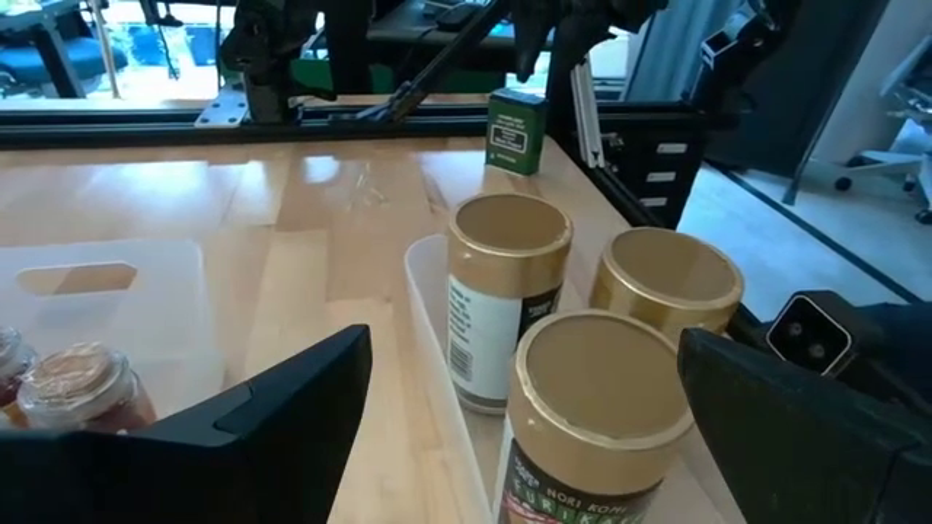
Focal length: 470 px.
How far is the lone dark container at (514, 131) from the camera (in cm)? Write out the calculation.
True size ≈ 6.5 cm
Edge pixels: (486, 129), (544, 133)
Size in pixels = √((544 − 486)² + (133 − 129)²) = 58 px
Depth = focal length × true size ÷ size in pixels = 470 × 6.5 ÷ 58 = 52.7 cm
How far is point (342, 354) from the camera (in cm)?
8.8
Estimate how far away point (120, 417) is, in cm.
21.6
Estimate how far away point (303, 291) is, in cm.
35.1
